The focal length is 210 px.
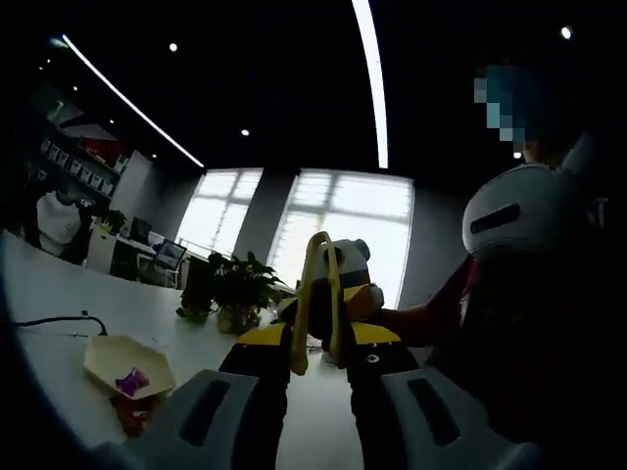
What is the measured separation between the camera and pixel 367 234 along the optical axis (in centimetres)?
249.6

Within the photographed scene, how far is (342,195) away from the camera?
2752 millimetres

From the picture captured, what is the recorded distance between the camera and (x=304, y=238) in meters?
2.688

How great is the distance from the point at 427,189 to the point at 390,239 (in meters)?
0.869

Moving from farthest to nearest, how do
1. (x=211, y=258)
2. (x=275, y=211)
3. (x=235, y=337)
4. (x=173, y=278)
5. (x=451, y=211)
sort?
(x=275, y=211) > (x=451, y=211) > (x=173, y=278) > (x=211, y=258) > (x=235, y=337)

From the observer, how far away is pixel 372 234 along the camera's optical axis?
2480 mm

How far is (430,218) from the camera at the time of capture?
2.300 meters

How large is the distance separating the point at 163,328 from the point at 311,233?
7.446 feet

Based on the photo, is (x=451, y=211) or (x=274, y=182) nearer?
(x=451, y=211)

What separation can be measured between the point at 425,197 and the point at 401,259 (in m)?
0.890

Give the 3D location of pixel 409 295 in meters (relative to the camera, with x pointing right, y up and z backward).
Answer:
(1.028, -0.710, -2.105)

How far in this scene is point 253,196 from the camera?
3088 mm

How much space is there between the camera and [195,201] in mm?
3576

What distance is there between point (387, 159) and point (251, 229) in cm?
206.0

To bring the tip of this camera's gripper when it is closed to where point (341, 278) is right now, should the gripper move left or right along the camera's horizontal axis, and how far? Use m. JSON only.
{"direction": "right", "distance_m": 0.028}

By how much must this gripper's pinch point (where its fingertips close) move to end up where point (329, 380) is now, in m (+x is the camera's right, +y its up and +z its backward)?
(0.036, -0.436, -0.427)

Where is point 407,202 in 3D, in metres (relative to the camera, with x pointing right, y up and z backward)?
(1.138, 0.396, -2.491)

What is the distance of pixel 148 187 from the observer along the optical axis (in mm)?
3525

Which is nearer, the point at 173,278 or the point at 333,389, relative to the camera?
the point at 333,389

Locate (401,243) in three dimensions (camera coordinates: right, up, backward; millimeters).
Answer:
(989, -129, -2357)

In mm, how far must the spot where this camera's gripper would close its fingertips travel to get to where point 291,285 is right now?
2498

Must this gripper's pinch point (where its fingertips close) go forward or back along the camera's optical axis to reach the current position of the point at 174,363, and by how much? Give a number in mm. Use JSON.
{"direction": "forward", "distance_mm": 208}

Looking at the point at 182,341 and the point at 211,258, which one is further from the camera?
the point at 211,258

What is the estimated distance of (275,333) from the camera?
0.096m

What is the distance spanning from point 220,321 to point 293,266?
186.4 cm

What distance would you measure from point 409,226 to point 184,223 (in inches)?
155.11

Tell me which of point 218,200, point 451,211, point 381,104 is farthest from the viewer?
point 218,200
